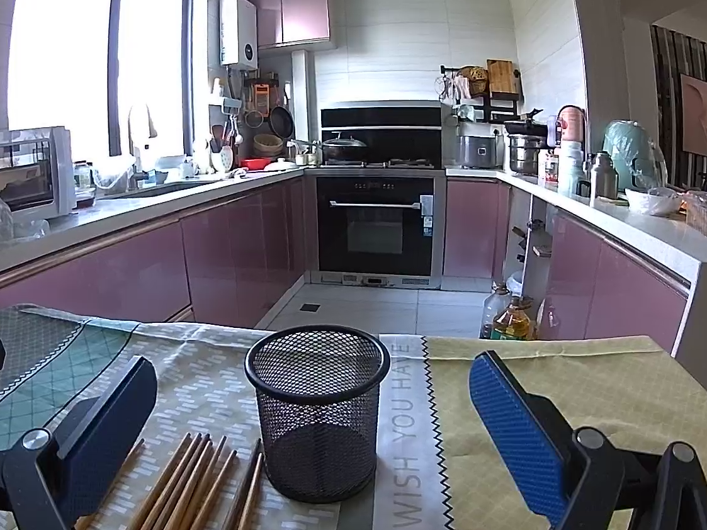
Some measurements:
Query: Which direction, right or left, would you tug the microwave at (23, 167) to get it farther from the middle of the image?
A: left
B: right
Result: A
Query: To put the microwave at (23, 167) at the image centre by turning the camera, should the camera turn right or left?
A: left
B: right
Result: A
